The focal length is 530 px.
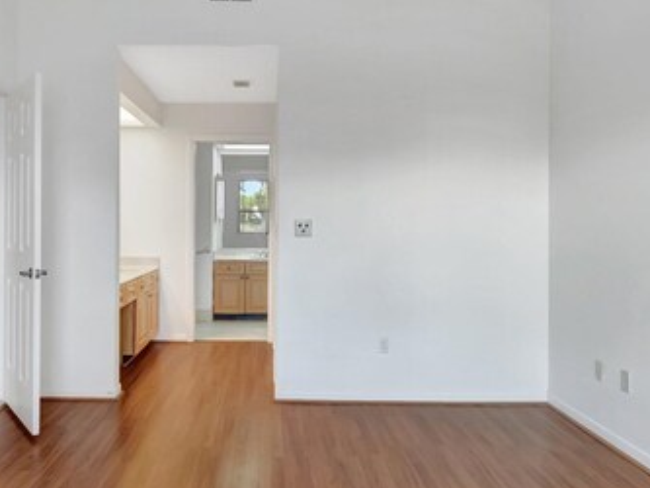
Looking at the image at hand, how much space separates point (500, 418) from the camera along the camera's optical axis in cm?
368

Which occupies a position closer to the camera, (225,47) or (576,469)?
(576,469)

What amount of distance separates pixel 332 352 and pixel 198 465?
132 cm

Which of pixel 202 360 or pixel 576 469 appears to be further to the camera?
pixel 202 360

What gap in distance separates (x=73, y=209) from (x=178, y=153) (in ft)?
6.62

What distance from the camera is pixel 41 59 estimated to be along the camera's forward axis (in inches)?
137

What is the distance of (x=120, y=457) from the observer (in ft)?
9.15

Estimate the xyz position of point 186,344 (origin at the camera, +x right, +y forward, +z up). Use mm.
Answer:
(-1458, 5385, -1034)

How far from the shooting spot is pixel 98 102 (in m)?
3.52

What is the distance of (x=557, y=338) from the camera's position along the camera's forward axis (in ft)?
12.7

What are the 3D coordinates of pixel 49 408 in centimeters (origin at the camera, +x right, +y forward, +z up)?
(-188, 344, -112)

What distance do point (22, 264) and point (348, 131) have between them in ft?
7.65

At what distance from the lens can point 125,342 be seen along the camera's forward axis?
4.37 metres

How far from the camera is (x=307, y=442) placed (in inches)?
124

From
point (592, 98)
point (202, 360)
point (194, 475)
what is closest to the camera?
point (194, 475)

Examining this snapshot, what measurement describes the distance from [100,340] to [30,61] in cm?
202

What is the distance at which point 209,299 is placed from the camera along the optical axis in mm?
6826

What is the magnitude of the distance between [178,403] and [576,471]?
2.42 m

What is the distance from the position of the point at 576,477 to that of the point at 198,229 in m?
4.77

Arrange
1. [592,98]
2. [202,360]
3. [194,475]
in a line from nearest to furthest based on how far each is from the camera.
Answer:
[194,475] < [592,98] < [202,360]

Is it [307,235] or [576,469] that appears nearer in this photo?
[576,469]

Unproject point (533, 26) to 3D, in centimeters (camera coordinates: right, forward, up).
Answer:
(142, 384, 152)

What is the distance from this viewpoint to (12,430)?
10.2 feet
